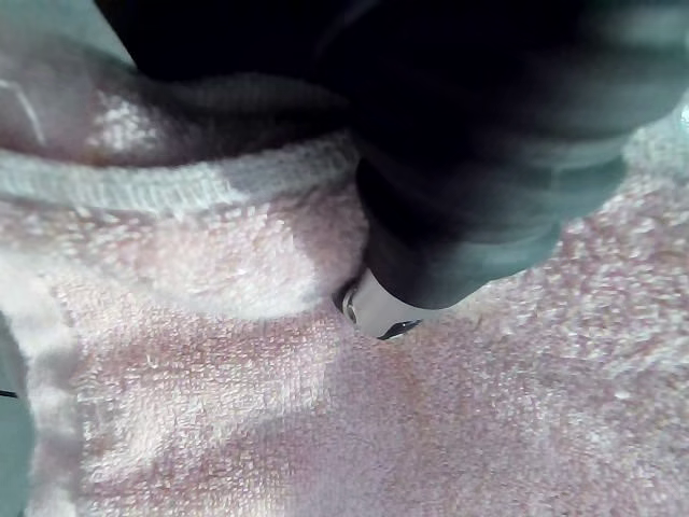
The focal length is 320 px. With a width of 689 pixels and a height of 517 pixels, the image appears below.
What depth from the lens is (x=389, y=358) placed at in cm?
10.9

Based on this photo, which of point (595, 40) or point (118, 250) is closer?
point (595, 40)

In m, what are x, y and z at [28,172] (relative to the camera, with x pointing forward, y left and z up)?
(0.089, 0.089, 0.026)

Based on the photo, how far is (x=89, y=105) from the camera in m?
0.098

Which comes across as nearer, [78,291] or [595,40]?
[595,40]

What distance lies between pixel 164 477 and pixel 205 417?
2.4 centimetres

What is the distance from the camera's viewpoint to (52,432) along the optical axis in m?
0.112

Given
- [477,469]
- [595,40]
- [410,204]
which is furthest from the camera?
[477,469]

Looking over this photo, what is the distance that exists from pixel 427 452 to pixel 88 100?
0.500 feet

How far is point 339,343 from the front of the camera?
0.110 metres

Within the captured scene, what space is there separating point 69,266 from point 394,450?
0.389 ft

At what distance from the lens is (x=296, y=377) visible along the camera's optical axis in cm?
11.1

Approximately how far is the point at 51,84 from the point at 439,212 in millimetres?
119

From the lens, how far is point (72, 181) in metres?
0.090

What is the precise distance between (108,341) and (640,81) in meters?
0.152

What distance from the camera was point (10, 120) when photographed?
92mm

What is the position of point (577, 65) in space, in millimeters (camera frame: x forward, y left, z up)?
(49, -35, 31)

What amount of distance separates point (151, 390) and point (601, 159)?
14.0cm

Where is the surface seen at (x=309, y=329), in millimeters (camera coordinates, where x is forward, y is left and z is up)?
(110, 14, -20)

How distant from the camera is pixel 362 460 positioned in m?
0.110

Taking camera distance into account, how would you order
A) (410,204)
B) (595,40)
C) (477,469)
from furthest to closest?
(477,469)
(410,204)
(595,40)

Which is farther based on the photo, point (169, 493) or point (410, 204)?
point (169, 493)

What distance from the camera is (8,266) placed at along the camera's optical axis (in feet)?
0.324
